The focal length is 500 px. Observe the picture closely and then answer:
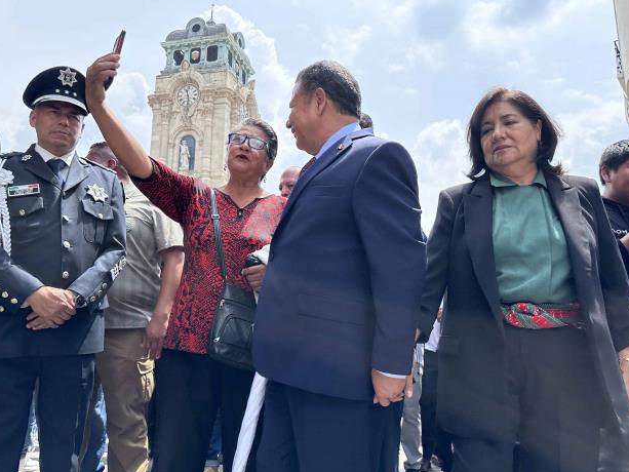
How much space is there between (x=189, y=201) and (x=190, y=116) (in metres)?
43.9

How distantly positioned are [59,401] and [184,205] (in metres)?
1.18

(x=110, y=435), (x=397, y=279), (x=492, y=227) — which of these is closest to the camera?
(x=397, y=279)

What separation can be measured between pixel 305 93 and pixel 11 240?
171 centimetres

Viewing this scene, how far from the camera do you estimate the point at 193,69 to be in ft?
147

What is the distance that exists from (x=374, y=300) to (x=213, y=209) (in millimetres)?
1249

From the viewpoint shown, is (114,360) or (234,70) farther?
(234,70)

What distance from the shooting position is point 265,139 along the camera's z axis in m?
2.91

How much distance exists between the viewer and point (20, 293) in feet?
7.96

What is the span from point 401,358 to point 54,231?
1972mm

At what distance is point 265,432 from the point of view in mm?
1955

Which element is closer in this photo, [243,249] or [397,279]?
[397,279]

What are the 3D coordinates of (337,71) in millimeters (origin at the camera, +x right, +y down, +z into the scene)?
(98, -712, 2160)

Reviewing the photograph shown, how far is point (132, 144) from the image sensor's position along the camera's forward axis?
2284 millimetres

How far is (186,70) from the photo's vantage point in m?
44.8

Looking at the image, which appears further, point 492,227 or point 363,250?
point 492,227

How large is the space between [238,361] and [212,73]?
149 ft

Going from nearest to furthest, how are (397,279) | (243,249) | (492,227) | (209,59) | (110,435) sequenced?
(397,279) → (492,227) → (243,249) → (110,435) → (209,59)

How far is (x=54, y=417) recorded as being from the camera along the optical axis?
8.18 feet

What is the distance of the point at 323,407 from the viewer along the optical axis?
1808 mm

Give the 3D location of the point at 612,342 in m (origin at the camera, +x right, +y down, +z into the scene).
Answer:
(1.23, 0.44, 2.06)

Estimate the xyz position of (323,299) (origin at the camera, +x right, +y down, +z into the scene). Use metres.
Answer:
(0.03, 0.23, 1.82)

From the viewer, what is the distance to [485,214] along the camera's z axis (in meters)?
2.31
